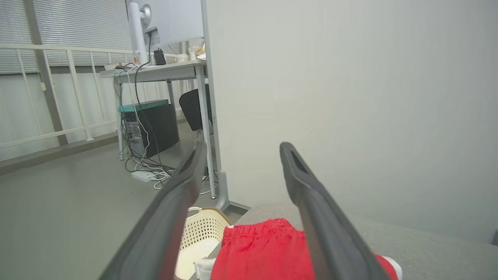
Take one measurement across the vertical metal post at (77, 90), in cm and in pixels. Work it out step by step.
Real span ≈ 95.5 cm
Edge pixels: (67, 50), (90, 140)
Apparent span = √((90 - 67)² + (140 - 50)²) = 93 px
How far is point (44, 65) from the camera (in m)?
1.641
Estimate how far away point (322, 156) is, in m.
0.669
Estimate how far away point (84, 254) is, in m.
0.811
